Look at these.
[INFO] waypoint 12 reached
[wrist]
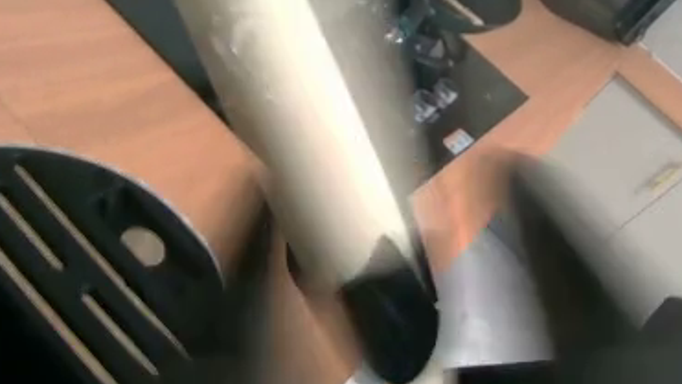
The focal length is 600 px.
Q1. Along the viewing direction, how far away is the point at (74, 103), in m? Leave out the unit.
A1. 0.53

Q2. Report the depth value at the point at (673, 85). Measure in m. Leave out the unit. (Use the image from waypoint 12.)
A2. 1.85

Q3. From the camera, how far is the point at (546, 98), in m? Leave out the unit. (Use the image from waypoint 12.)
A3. 1.18

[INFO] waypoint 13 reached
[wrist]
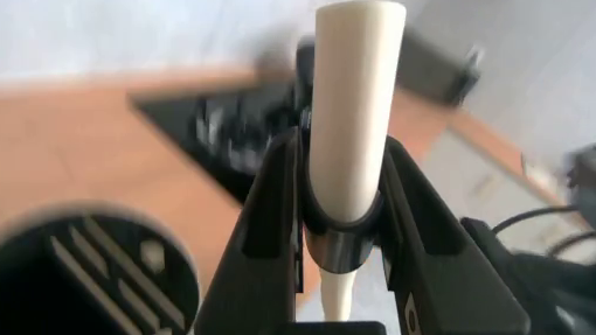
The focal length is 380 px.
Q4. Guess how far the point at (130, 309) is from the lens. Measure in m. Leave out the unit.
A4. 0.26

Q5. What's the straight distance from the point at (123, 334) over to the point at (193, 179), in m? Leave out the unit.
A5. 0.43

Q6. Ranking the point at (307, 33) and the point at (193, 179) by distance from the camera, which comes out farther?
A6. point at (307, 33)

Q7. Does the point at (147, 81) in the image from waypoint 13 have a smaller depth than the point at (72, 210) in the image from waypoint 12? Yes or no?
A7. no

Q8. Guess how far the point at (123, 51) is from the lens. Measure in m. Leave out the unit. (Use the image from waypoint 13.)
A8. 0.73

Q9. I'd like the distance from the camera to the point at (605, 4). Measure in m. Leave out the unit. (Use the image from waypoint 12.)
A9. 1.68

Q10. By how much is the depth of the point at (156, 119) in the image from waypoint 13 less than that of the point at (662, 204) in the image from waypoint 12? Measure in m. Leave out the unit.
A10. 0.98

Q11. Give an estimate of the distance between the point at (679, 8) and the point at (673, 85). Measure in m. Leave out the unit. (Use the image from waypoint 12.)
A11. 0.24

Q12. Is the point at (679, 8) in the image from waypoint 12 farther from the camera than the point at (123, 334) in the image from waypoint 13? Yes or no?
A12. yes

